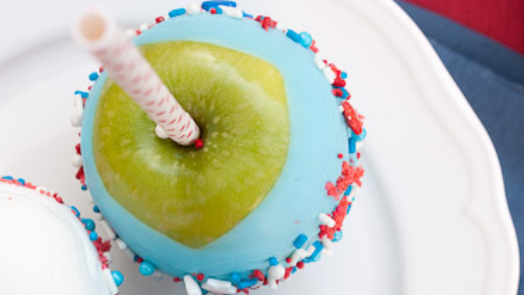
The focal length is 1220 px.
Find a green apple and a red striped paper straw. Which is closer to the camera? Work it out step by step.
Green apple: at (208, 167), depth ≈ 34.7 cm
Red striped paper straw: at (134, 73), depth ≈ 26.9 cm
Comparison: 26.9 < 34.7
Closer to the camera: red striped paper straw
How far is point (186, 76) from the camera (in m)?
0.348
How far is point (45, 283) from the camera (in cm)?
34.9
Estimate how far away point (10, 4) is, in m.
0.415
